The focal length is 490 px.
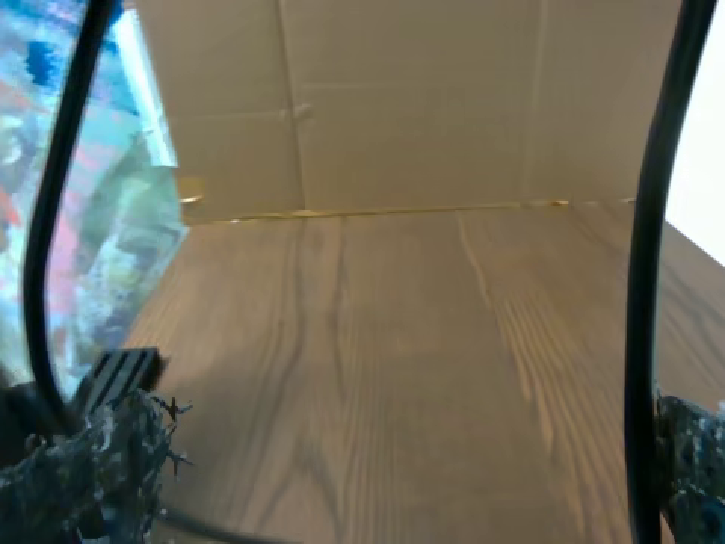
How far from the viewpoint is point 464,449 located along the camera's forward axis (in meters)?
0.433

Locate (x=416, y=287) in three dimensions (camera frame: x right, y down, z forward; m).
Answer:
(0.074, 0.021, 0.660)

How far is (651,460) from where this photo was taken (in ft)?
0.279

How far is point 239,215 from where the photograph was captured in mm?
875

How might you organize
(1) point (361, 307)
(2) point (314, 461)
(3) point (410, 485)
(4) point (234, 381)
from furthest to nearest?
(1) point (361, 307), (4) point (234, 381), (2) point (314, 461), (3) point (410, 485)

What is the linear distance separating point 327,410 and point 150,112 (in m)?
0.570

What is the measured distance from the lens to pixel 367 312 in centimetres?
62.0

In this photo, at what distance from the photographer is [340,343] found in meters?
0.571

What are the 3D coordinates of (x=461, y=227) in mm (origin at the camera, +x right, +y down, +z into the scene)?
(164, -73, 800)

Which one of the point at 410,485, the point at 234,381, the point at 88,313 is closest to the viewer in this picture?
the point at 410,485

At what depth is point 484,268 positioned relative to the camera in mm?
690

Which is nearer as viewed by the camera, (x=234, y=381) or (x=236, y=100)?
(x=234, y=381)

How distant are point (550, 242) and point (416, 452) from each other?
1.455 feet

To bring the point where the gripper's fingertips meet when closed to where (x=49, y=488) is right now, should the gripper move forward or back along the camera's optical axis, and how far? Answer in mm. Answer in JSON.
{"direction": "back", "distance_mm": 23}

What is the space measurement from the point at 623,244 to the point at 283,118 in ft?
1.854

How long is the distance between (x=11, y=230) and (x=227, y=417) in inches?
26.19

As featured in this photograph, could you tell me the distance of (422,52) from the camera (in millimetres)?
728

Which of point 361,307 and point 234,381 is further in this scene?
point 361,307

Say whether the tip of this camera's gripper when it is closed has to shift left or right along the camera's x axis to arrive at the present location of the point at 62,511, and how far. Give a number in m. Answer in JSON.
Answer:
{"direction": "left", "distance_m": 0.049}

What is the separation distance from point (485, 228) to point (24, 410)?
0.643 metres

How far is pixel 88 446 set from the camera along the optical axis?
81 millimetres

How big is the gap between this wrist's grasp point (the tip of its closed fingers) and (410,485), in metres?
0.347

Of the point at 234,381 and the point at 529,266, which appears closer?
the point at 234,381

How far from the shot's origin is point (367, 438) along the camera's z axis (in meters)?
0.453

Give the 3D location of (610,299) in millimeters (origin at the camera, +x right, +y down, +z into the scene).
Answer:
(319, 36, 608)

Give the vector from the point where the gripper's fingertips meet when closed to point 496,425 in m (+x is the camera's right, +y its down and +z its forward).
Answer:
(0.120, 0.110, 0.359)

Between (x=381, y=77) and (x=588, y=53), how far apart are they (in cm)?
32.0
